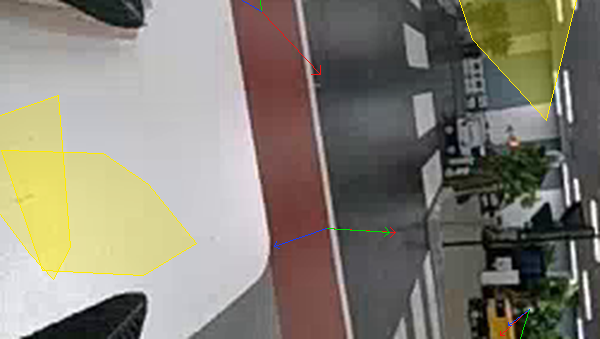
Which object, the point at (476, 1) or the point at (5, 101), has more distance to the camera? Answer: The point at (476, 1)
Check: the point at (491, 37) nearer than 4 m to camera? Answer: No
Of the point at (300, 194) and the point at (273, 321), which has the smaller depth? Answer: The point at (273, 321)
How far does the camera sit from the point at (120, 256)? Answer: 0.36 m
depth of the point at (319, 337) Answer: 2.88 m
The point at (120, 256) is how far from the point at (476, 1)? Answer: 10.54 m
